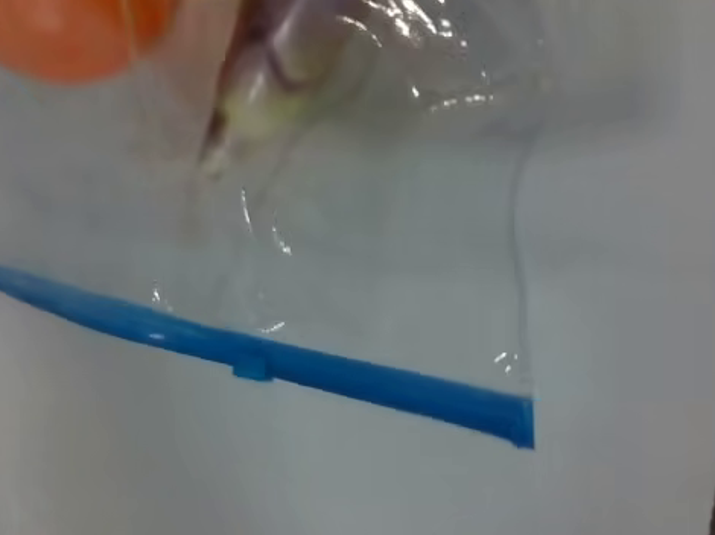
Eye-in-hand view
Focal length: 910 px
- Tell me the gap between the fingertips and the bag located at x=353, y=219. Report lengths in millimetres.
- 188 millimetres
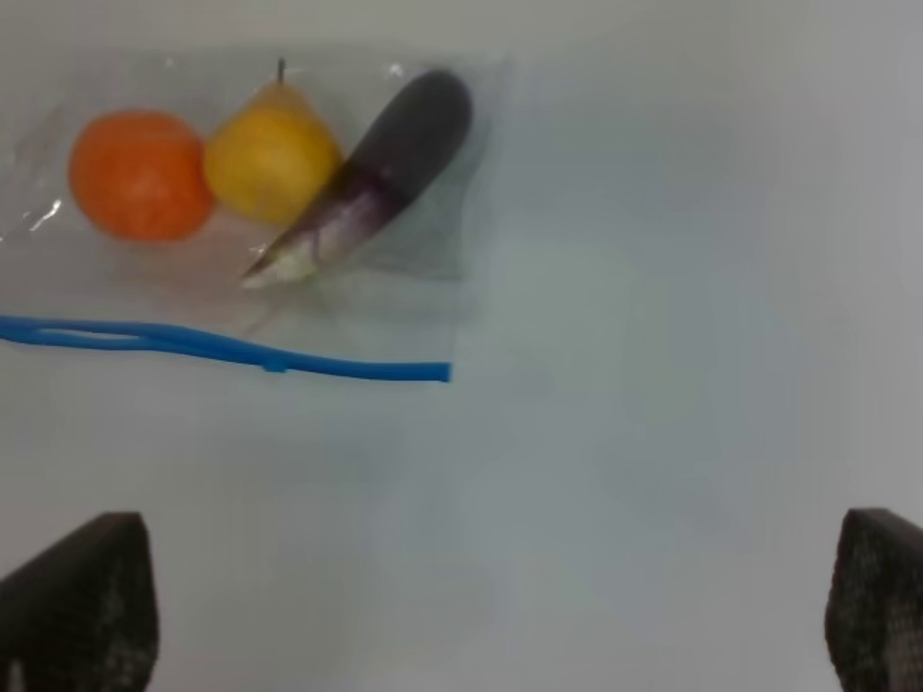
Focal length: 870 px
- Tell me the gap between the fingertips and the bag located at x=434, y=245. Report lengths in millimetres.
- 390 millimetres
